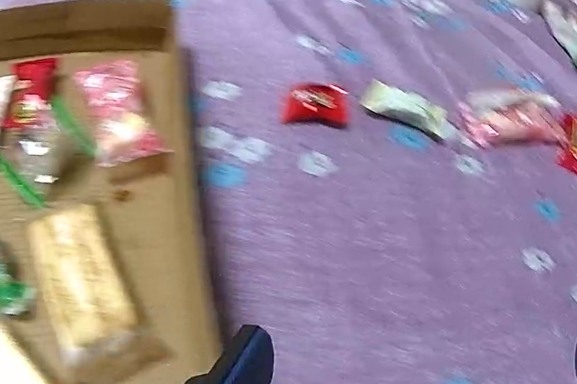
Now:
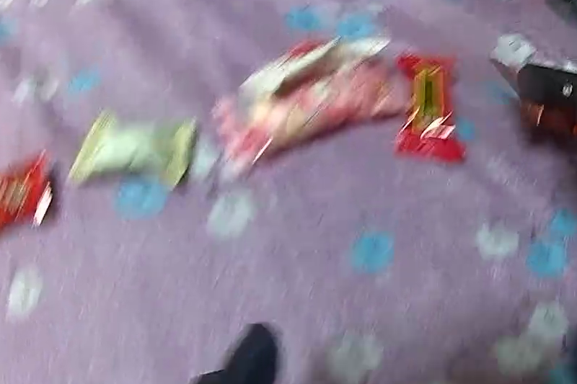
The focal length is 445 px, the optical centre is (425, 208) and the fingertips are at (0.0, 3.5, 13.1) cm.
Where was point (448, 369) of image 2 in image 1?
out of view
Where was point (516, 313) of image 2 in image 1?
out of view
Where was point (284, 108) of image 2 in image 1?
[501, 119]
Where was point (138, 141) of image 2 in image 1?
[417, 105]
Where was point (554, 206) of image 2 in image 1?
out of view
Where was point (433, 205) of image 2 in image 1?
out of view
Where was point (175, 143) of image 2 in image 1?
[434, 114]
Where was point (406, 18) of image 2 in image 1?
[560, 90]
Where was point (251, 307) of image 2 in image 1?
[482, 215]
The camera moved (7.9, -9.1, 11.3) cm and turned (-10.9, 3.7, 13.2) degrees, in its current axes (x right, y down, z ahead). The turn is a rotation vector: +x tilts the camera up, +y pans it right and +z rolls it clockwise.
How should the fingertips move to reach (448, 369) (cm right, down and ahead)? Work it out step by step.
Same point in image 1: out of view, so can't triangulate
Depth: about 16.7 cm
Right of the camera: about 0.9 cm
Down from the camera: about 6.4 cm
From the fingertips = (right, down, depth) - fingertips = (0.9, 6.4, 16.7) - (0.0, 3.5, 13.1) = (0.9, 2.9, 3.6) cm
Would closing now pinch that exact spot? no
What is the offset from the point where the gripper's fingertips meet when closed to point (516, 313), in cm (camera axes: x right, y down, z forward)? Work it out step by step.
Same point in image 1: out of view, so can't triangulate
Depth: about 18.9 cm
Right of the camera: about 4.0 cm
Down from the camera: about 4.6 cm
From the fingertips = (right, down, depth) - fingertips = (4.0, 4.6, 18.9) - (0.0, 3.5, 13.1) = (4.0, 1.1, 5.8) cm
Would closing now pinch that exact spot? no
